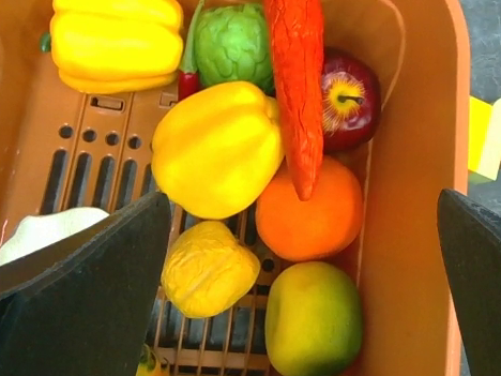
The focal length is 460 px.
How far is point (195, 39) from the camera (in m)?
0.30
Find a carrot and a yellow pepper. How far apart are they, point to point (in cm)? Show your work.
Carrot: pixel (292, 10), depth ≈ 27.8 cm
Yellow pepper: pixel (216, 138), depth ≈ 26.8 cm
Gap across the image ≈ 8.9 cm
Depth gap = 27.8 − 26.8 = 1.0 cm
Straight-line distance = √(gap across the image² + depth gap²) = √(8.9² + 1.0²) = 9.0 cm
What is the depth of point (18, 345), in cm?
7.1
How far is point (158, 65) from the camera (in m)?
0.30
